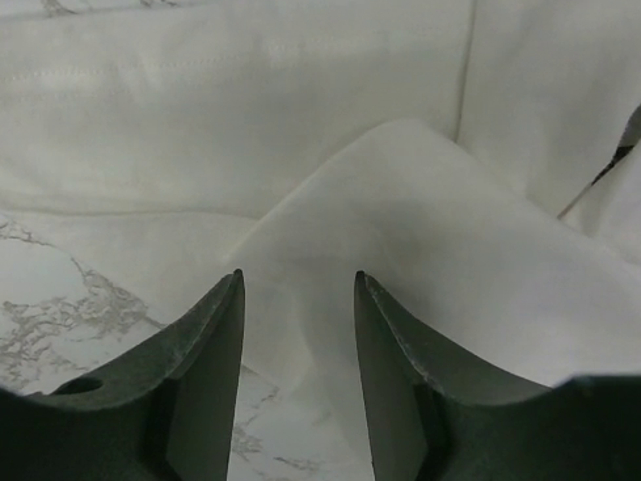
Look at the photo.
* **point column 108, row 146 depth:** 147 millimetres
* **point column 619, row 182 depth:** 134 millimetres
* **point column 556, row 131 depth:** 135 millimetres
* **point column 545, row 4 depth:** 127 millimetres
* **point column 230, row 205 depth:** 167 millimetres
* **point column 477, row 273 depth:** 153 millimetres
